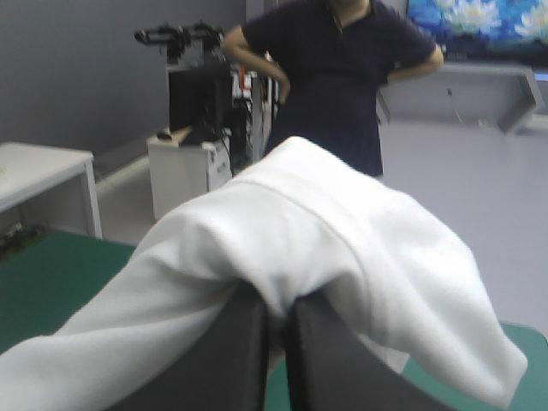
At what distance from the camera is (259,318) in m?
0.090

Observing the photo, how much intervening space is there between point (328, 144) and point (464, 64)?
7.427 feet

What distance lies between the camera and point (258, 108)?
8.032ft

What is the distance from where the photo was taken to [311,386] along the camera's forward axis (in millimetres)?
66

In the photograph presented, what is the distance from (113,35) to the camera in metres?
2.541

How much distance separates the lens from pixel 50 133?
2.241 m

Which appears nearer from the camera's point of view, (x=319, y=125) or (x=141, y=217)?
(x=319, y=125)

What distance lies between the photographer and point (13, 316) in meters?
0.789

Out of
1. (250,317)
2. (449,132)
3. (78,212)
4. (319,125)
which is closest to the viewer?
(250,317)

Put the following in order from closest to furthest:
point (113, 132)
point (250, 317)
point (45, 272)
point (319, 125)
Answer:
point (250, 317) < point (45, 272) < point (319, 125) < point (113, 132)

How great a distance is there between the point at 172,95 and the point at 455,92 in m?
2.357

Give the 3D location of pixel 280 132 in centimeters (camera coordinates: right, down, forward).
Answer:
(2.3, -16.9, 133.9)

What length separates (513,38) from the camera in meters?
3.000

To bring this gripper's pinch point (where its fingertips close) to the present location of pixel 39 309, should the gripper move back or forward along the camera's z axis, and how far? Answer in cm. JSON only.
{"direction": "forward", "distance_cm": 68.4}

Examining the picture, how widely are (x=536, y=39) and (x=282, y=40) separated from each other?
2619 mm

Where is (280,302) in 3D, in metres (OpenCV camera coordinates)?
(0.002, 0.028, 0.101)

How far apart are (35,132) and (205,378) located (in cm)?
241.2

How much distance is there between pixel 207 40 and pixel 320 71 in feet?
5.475

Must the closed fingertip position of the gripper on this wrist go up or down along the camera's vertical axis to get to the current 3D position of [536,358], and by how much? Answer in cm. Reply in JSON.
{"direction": "down", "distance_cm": 26.4}

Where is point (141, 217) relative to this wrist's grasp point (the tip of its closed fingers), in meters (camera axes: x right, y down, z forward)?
(-0.734, 0.148, 2.241)

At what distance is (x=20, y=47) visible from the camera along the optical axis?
77.79 inches

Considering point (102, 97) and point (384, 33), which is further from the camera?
point (102, 97)

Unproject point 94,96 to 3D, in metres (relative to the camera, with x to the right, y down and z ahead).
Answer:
(-1.046, -0.523, 2.495)

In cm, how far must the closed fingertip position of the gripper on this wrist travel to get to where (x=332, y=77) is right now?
117.8

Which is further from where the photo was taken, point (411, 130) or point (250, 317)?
point (411, 130)

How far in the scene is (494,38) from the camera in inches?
118.69

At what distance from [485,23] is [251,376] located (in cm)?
346.3
